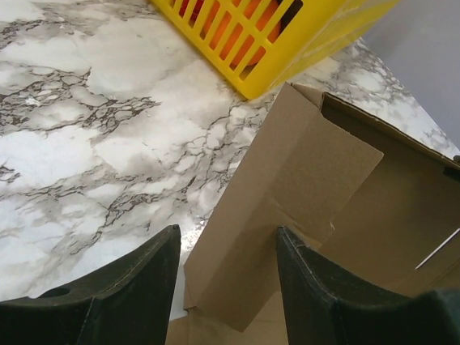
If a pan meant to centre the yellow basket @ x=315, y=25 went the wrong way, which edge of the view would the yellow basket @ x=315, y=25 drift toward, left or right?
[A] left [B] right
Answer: B
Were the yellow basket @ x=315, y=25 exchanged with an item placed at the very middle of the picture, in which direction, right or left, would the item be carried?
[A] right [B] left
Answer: A
